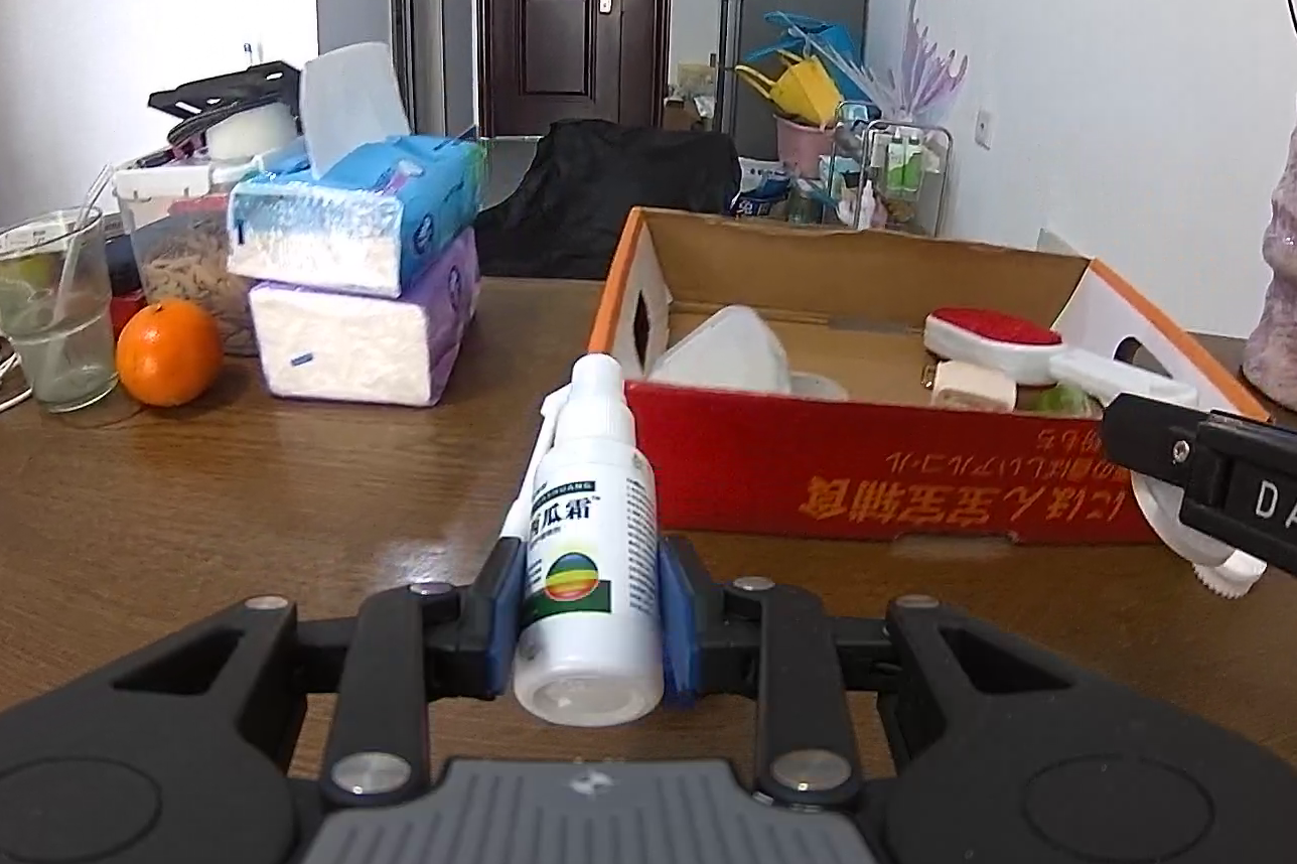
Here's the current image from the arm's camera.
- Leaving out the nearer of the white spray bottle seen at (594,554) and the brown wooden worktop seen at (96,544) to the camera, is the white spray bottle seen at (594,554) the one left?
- No.
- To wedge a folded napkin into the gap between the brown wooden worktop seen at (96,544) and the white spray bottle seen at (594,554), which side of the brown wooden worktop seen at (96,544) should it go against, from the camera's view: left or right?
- Right.
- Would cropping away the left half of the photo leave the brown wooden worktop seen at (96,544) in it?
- No.
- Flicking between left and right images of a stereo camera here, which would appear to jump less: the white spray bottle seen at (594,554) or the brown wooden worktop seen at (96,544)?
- The brown wooden worktop.
